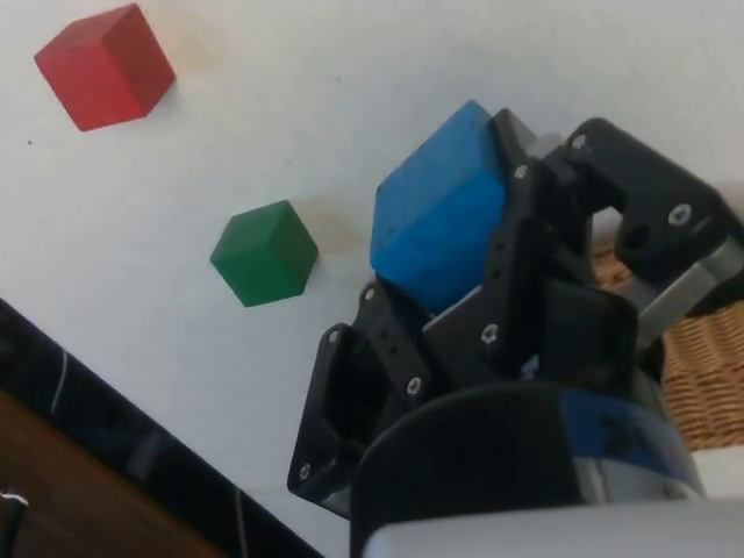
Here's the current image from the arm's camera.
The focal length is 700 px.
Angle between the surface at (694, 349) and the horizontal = 11°
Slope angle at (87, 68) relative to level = 2°
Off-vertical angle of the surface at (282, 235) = 2°
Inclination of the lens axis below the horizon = 46°
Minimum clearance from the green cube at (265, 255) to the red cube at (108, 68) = 101 mm
